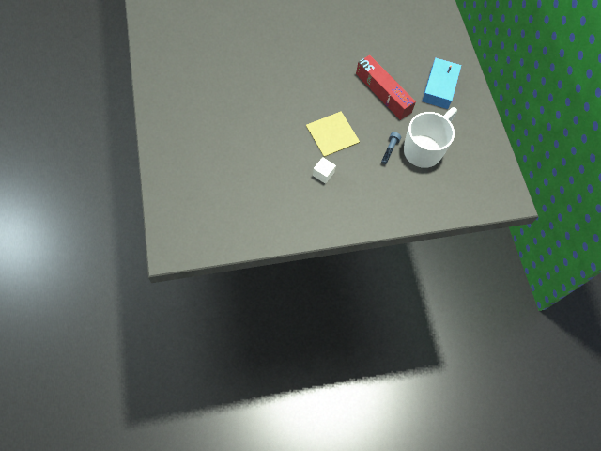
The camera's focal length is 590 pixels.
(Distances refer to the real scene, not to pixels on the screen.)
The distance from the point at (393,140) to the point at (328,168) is 129 mm.
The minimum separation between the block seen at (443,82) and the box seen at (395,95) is 31 mm.
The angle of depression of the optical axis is 65°.
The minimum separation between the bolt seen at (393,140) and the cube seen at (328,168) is 79 mm.
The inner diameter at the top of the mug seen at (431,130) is 67 mm.
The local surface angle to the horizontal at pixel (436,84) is 0°.
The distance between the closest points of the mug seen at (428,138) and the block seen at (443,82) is 28 mm.
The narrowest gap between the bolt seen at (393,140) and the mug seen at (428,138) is 8 mm.
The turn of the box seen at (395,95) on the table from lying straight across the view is 53°.
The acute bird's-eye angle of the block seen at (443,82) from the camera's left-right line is 72°.
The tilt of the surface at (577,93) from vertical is 0°.
